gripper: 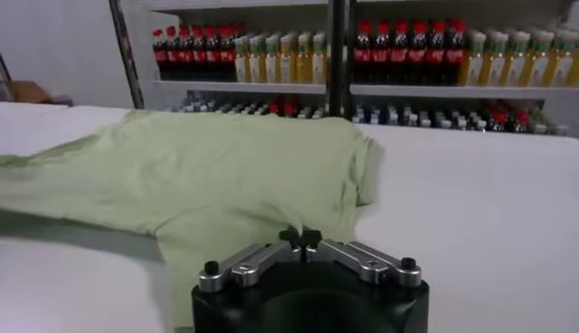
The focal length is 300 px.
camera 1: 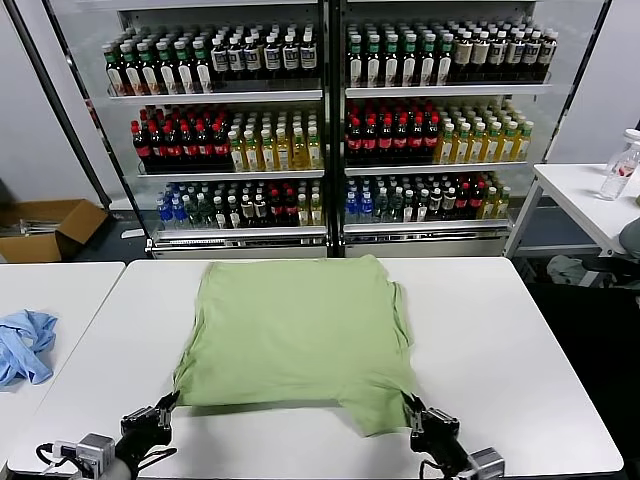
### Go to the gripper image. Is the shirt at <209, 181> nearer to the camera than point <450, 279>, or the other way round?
point <450, 279>

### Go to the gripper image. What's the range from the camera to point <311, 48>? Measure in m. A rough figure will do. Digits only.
1.29

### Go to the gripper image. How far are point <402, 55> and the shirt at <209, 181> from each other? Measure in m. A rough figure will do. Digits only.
1.06

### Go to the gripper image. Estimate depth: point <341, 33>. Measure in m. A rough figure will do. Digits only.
1.13

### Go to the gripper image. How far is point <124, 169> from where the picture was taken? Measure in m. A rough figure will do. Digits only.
0.47

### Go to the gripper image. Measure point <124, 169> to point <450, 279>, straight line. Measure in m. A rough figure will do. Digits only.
0.47

